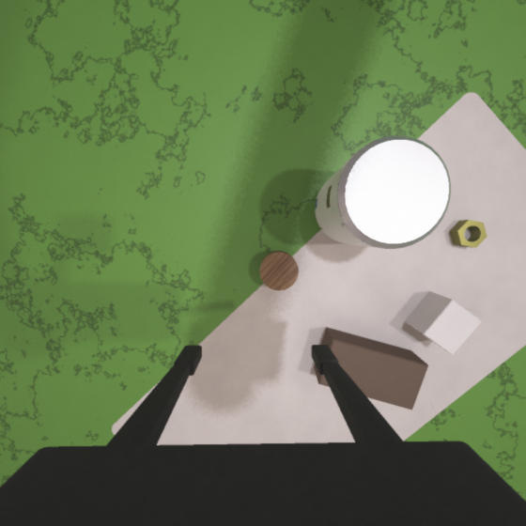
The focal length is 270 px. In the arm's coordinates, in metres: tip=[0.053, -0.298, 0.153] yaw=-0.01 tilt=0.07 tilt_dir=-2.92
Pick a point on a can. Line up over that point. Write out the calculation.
Can: pixel (385, 194)
Where the gripper would land: (265, 296)
Gap right in the image ~ 0.083 m
Gap up in the image ~ 0.096 m
Image right, in the arm's axes = (cos(yaw), sin(yaw)) = (cos(-0.01), sin(-0.01)) = (1.000, -0.010)
Image up, in the arm's axes = (-sin(yaw), cos(yaw)) = (0.010, 1.000)
Move = gap right * image right + gap up * image up = 0.083 * (1.000, -0.010) + 0.096 * (0.010, 1.000) = (0.084, 0.095) m
Goal = tip + move = (0.053, -0.298) + (0.084, 0.095) = (0.137, -0.203) m
Length of the move = sqrt(0.084**2 + 0.095**2) = 0.127 m
Already lined up (within 0.02 m)? 0.127 >= 0.02, so no
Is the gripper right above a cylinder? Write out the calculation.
Cylinder: pixel (279, 270)
Where the gripper would land: (265, 296)
Gap right in the image ~ 0.016 m
Gap up in the image ~ 0.032 m
Image right, in the arm's axes = (cos(yaw), sin(yaw)) = (cos(-0.01), sin(-0.01)) = (1.000, -0.010)
Image up, in the arm's axes = (-sin(yaw), cos(yaw)) = (0.010, 1.000)
Move = gap right * image right + gap up * image up = 0.016 * (1.000, -0.010) + 0.032 * (0.010, 1.000) = (0.016, 0.032) m
Goal = tip + move = (0.053, -0.298) + (0.016, 0.032) = (0.069, -0.266) m
Length of the move = sqrt(0.016**2 + 0.032**2) = 0.036 m
Lined up (within 0.02 m)? 0.036 >= 0.02, so no
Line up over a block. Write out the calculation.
Block: pixel (377, 367)
Where the gripper would land: (265, 296)
Gap right in the image ~ 0.113 m
Gap up in the image ~ -0.062 m
Image right, in the arm's axes = (cos(yaw), sin(yaw)) = (cos(-0.01), sin(-0.01)) = (1.000, -0.010)
Image up, in the arm's axes = (-sin(yaw), cos(yaw)) = (0.010, 1.000)
Move = gap right * image right + gap up * image up = 0.113 * (1.000, -0.010) + (-0.062) * (0.010, 1.000) = (0.112, -0.063) m
Goal = tip + move = (0.053, -0.298) + (0.112, -0.063) = (0.165, -0.361) m
Length of the move = sqrt(0.112**2 + (-0.063)**2) = 0.129 m
Already lined up (within 0.02 m)? 0.129 >= 0.02, so no
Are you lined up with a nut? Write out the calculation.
Nut: pixel (474, 233)
Where the gripper would land: (265, 296)
Gap right in the image ~ 0.217 m
Gap up in the image ~ 0.070 m
Image right, in the arm's axes = (cos(yaw), sin(yaw)) = (cos(-0.01), sin(-0.01)) = (1.000, -0.010)
Image up, in the arm's axes = (-sin(yaw), cos(yaw)) = (0.010, 1.000)
Move = gap right * image right + gap up * image up = 0.217 * (1.000, -0.010) + 0.070 * (0.010, 1.000) = (0.218, 0.068) m
Goal = tip + move = (0.053, -0.298) + (0.218, 0.068) = (0.271, -0.230) m
Length of the move = sqrt(0.218**2 + 0.068**2) = 0.228 m
Lined up (within 0.02 m)? 0.228 >= 0.02, so no
